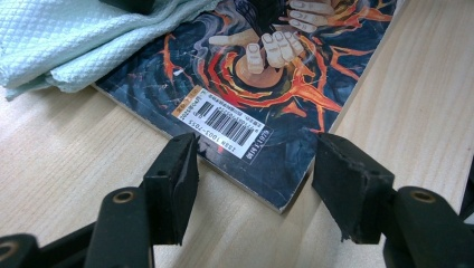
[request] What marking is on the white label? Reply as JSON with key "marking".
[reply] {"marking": "barcode"}
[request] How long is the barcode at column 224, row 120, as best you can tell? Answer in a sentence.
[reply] My estimate is 3.9 cm.
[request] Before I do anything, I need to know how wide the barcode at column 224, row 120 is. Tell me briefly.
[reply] About 2.1 cm.
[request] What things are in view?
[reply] A magazine or book, a light blue cloth, black gripper fingers
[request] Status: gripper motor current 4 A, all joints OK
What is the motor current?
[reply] The gripper motor current is 4 A.
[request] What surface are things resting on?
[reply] They are resting on a pale surface with a wood grain.
